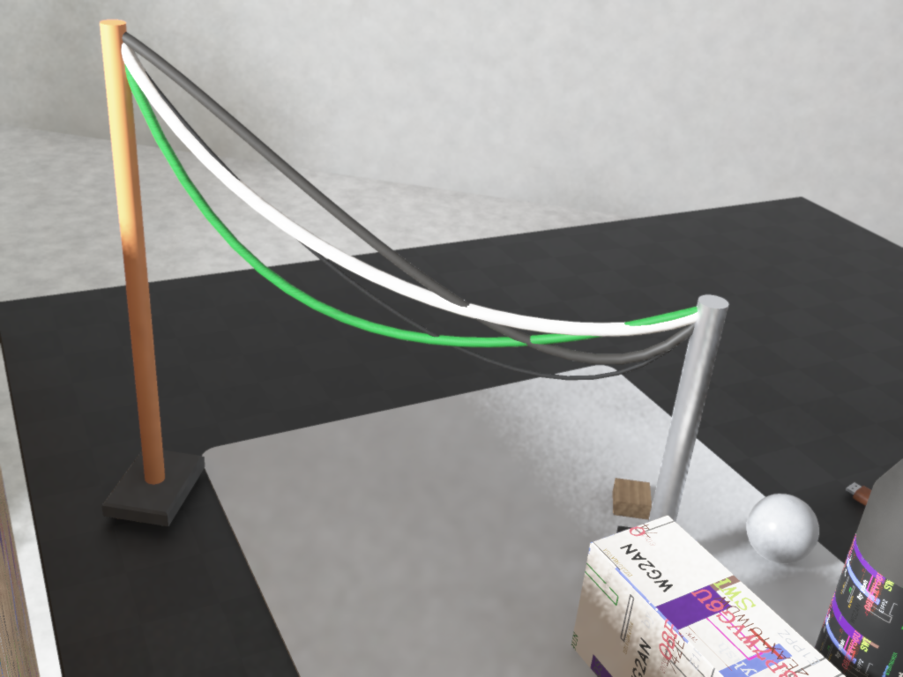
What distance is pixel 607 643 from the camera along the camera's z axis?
2.200 feet

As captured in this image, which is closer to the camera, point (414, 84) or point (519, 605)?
point (519, 605)

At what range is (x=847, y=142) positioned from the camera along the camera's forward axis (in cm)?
342.9

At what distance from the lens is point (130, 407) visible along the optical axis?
36.94 inches

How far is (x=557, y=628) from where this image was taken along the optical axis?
0.728 m

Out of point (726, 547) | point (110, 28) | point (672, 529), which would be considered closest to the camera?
point (110, 28)

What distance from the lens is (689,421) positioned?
2.323ft

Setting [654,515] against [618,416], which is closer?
[654,515]

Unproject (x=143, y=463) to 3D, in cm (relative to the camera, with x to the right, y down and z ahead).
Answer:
(-26.4, 10.7, 83.7)

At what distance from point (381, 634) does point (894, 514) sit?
1.173 feet

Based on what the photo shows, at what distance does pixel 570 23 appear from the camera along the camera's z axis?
11.247 feet

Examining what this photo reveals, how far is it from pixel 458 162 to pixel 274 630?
317.7 cm

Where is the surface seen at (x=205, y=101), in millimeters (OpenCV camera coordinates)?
(-164, -158, 651)

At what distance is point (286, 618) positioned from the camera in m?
0.716

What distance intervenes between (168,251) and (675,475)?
2.672 m

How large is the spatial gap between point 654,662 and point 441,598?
182mm

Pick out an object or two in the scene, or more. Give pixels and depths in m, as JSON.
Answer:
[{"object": "ball", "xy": [782, 529], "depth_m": 0.778}]

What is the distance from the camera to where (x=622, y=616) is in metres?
0.649
